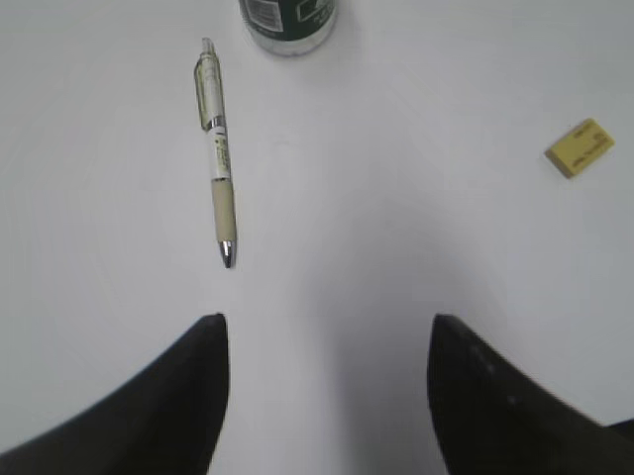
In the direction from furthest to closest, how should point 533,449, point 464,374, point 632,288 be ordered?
1. point 632,288
2. point 464,374
3. point 533,449

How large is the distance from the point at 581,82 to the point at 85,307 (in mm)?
339

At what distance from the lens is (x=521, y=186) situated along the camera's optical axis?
30.2 centimetres

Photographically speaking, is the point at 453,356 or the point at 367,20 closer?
the point at 453,356

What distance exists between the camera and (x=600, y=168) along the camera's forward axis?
30.2 cm

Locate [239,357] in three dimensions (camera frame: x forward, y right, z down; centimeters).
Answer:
(29.5, -4.7, 8.3)

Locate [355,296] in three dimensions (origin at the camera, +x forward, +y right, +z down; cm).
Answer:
(29.7, 2.3, 4.7)

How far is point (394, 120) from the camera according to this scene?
1.016 feet

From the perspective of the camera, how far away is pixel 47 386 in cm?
29.7

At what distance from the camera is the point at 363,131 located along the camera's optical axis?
1.015 ft

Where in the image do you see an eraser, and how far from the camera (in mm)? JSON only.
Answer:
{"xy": [580, 146], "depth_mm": 293}

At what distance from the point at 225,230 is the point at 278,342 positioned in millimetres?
76

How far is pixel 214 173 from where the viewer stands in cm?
30.0

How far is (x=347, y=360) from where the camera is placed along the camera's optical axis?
293 mm

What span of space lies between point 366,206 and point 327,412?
0.126m

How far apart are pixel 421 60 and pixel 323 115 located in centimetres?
7.2

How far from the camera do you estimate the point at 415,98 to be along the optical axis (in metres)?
0.311

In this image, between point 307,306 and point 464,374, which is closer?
point 464,374
